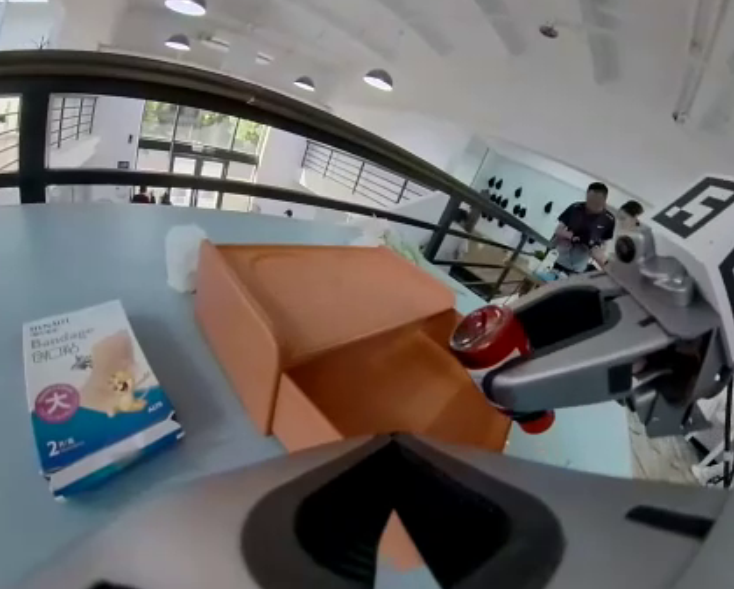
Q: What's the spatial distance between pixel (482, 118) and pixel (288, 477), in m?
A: 4.83 meters
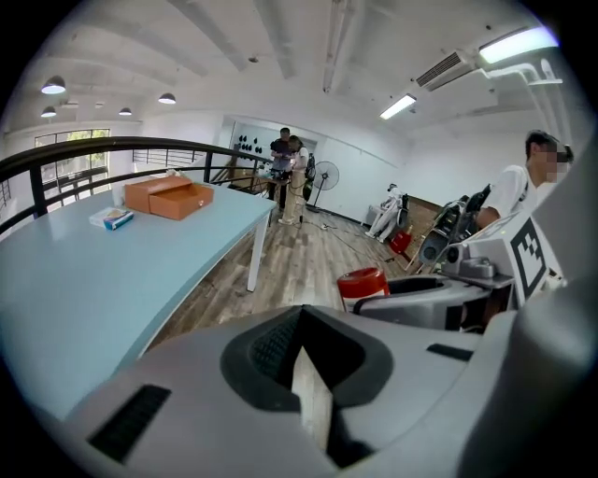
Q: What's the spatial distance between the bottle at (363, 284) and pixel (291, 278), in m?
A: 1.30 meters
